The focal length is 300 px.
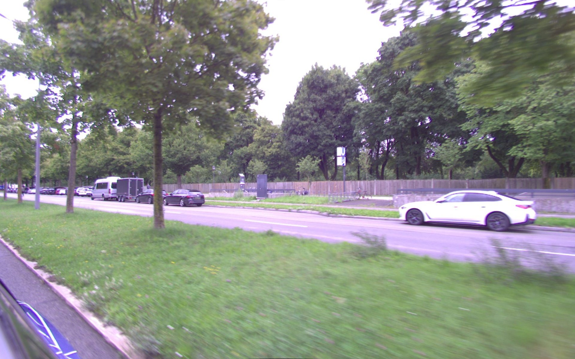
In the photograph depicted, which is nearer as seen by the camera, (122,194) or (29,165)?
(29,165)

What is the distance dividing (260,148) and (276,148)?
317 cm

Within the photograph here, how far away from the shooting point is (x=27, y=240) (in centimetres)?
709

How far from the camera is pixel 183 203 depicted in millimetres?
24431

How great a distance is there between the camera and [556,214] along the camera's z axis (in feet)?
42.2

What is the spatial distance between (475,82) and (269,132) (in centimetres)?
4616

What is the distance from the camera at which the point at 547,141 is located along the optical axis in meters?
22.4

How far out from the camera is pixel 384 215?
15.7 meters

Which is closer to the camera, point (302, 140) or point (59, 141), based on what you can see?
point (59, 141)

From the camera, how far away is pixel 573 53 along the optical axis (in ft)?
8.92

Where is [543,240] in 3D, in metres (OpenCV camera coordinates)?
(7.19, 1.67, 8.24)

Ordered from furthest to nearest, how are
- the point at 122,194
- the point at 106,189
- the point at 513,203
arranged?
the point at 106,189 > the point at 122,194 > the point at 513,203

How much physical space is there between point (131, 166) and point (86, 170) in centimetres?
977

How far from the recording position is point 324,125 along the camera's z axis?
41795 mm

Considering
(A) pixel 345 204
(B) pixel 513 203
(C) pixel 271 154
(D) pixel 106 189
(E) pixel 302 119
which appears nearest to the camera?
(B) pixel 513 203

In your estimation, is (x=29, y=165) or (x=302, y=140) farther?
(x=302, y=140)

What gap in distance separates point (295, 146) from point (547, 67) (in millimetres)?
39538

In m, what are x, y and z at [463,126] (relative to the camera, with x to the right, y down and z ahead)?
(19.13, -5.35, 31.71)

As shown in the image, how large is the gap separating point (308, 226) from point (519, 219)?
7280 millimetres

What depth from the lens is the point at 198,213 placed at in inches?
674

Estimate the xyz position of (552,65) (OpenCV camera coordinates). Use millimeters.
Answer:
(3044, -1242, 3380)

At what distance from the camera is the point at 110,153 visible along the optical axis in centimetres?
4832

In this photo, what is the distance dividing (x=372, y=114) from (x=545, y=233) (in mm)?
26947
